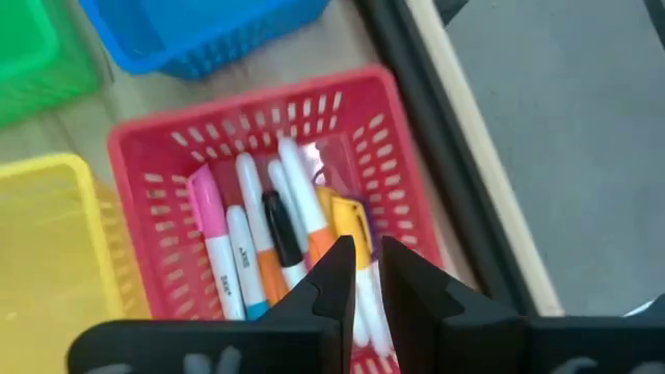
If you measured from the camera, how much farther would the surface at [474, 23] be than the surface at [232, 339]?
104.2 centimeters
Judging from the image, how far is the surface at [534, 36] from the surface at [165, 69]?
129.6 centimeters
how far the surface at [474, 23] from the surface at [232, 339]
126.7 centimeters
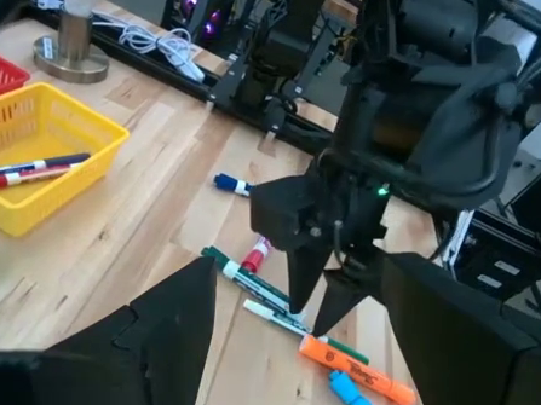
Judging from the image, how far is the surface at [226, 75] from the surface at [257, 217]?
46.4 centimeters
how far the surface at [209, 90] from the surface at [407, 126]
46.6 centimeters
